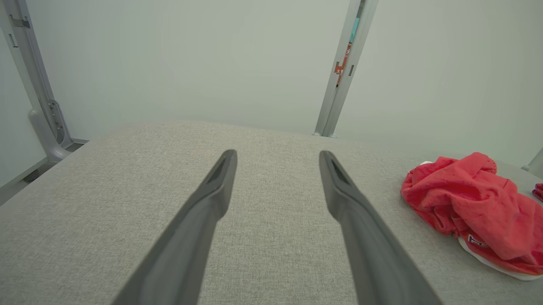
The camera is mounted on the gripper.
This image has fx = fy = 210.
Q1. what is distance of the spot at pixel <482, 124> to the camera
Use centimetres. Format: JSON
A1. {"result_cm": 78.5}

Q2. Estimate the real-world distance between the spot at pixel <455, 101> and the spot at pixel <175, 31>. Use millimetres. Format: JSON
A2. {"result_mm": 995}

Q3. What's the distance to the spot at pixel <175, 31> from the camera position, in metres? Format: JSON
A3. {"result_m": 0.624}

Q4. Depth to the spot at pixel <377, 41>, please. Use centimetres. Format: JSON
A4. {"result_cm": 64.3}

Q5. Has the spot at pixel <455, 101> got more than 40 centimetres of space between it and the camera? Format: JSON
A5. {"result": true}

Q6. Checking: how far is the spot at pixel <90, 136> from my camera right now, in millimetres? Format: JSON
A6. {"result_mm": 800}

